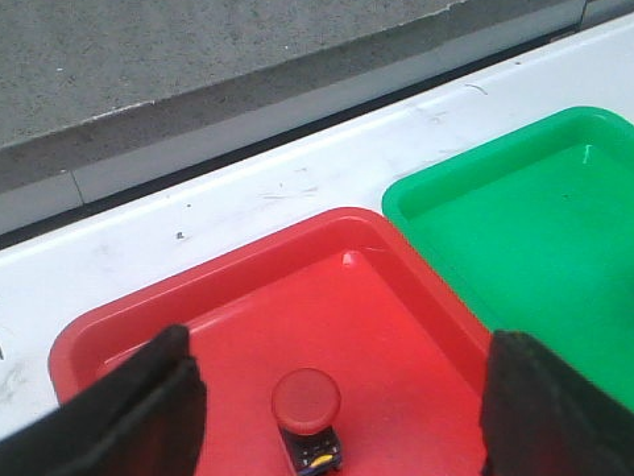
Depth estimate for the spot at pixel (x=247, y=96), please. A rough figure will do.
56 centimetres
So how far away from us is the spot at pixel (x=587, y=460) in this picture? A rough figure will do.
8 centimetres
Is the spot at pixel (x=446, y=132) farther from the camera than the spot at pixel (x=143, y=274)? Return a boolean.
true
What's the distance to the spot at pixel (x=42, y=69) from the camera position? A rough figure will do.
55 centimetres
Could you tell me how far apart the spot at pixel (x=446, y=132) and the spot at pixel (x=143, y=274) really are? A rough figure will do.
32 centimetres
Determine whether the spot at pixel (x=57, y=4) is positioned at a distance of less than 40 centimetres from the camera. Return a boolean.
false
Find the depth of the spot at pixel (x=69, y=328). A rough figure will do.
45 centimetres
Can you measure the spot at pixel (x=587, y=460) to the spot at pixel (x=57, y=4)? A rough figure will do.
66 centimetres
